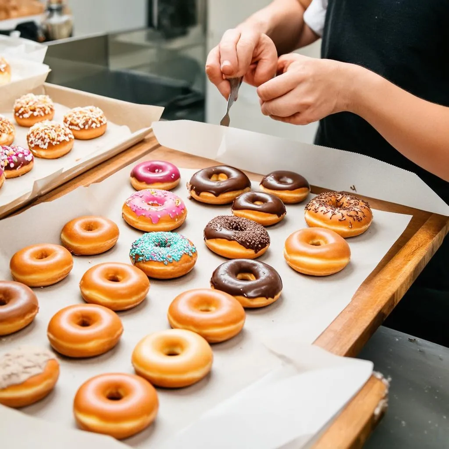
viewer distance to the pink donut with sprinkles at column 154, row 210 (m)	1.182
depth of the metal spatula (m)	1.233
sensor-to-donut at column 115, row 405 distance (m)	0.869
